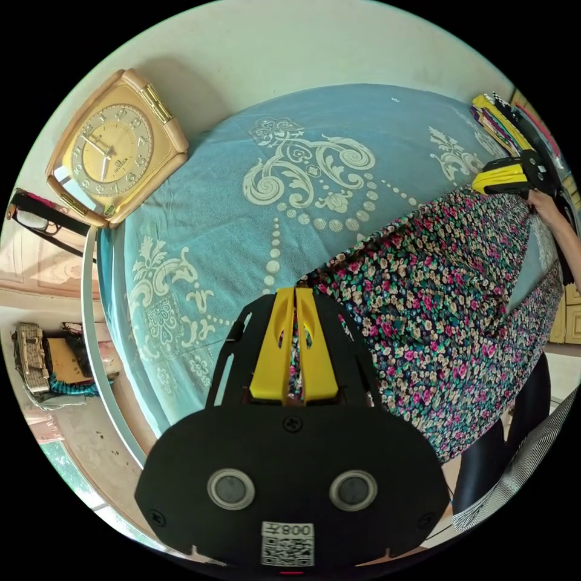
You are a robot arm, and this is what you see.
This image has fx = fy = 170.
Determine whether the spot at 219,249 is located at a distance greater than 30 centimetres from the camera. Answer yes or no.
yes
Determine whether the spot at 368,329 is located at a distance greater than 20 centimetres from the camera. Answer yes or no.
yes
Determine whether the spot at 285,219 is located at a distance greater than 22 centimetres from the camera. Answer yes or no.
yes
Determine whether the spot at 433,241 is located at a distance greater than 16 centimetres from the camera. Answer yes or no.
yes
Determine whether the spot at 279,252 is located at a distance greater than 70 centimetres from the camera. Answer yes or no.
no
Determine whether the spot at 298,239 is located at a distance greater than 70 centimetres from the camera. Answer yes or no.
no
